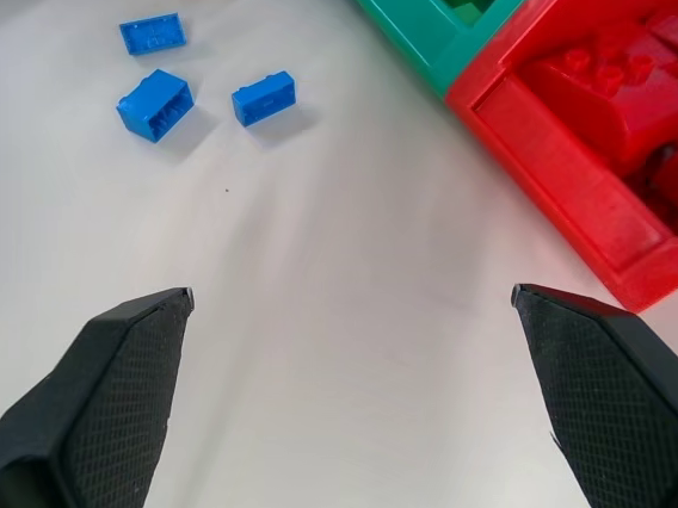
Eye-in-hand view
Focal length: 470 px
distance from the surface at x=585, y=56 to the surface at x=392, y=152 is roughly 3.7 in
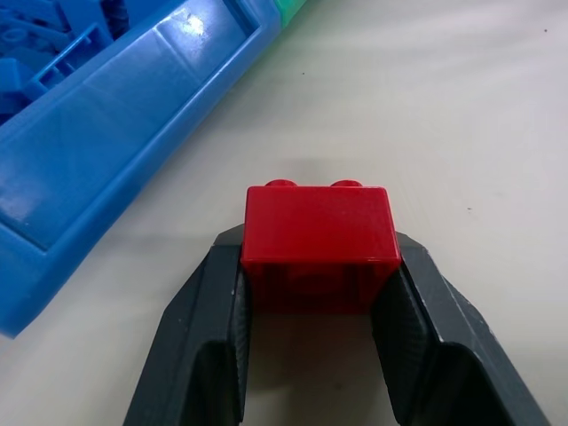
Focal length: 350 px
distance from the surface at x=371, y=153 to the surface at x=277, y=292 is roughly 2.6 in
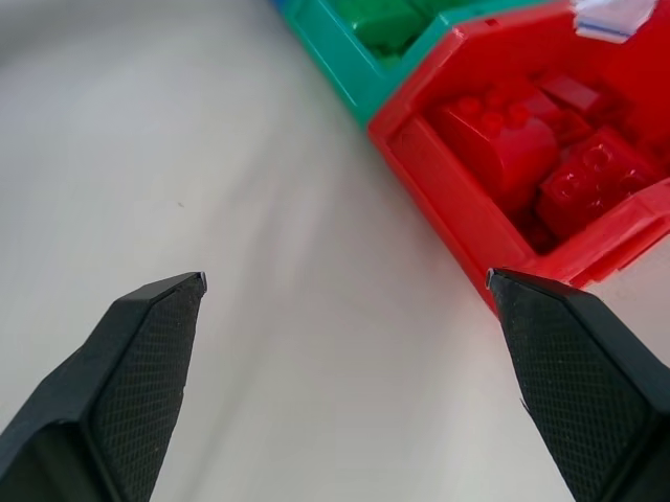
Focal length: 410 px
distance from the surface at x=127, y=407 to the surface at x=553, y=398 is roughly 2.9 in
